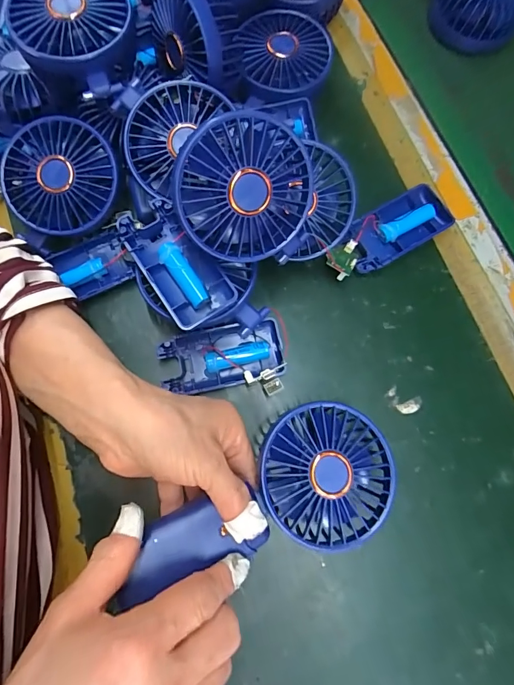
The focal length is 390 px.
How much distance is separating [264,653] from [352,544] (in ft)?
0.33

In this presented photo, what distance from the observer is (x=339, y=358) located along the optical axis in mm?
312

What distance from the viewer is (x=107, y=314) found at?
309mm

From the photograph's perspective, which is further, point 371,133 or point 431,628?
point 371,133

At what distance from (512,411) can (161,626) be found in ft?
0.93

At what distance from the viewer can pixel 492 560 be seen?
301mm

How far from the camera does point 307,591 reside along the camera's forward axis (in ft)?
0.94

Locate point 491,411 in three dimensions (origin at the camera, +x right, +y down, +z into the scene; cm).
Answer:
(18.0, 5.1, 31.4)

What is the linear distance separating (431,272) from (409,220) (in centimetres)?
4.7

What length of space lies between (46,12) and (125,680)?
1.272 ft

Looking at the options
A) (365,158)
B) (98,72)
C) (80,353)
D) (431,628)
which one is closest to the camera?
(80,353)

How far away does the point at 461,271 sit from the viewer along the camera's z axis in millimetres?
328

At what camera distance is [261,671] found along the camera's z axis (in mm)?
279

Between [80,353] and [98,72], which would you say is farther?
[98,72]

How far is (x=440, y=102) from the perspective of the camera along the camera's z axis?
40.7cm

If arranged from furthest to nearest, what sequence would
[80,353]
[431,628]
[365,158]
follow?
[365,158] → [431,628] → [80,353]

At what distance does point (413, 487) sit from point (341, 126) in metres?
0.31

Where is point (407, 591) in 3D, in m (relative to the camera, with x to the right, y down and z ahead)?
(0.103, 0.169, 0.292)

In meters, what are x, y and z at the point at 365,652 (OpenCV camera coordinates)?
(0.071, 0.203, 0.285)

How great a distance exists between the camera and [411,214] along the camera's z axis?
0.32 meters

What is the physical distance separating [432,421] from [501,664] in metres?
0.16

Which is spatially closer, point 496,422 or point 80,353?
point 80,353

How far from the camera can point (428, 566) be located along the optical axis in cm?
29.7
